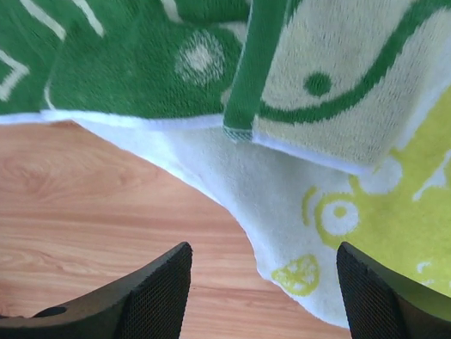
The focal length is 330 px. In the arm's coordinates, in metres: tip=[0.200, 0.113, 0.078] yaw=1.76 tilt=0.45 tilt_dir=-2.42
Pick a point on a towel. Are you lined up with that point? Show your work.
Towel: pixel (448, 212)
Where the gripper would land: (285, 201)
Gap right in the image: about 0.091 m
Gap up in the image: about -0.003 m
Image right, in the arm's axes = (cos(yaw), sin(yaw)) = (cos(1.76), sin(1.76)) = (-0.188, 0.982)
Image up, in the arm's axes = (-sin(yaw), cos(yaw)) = (-0.982, -0.188)
Move = gap right * image right + gap up * image up = 0.091 * (-0.188, 0.982) + (-0.003) * (-0.982, -0.188) = (-0.014, 0.090) m
New position = tip + move = (0.200, 0.113) + (-0.014, 0.090) = (0.186, 0.203) m
Distance to move = sqrt((-0.014)^2 + 0.090^2) = 0.091 m
Lined up (within 0.02 m)? 0.091 >= 0.02, so no
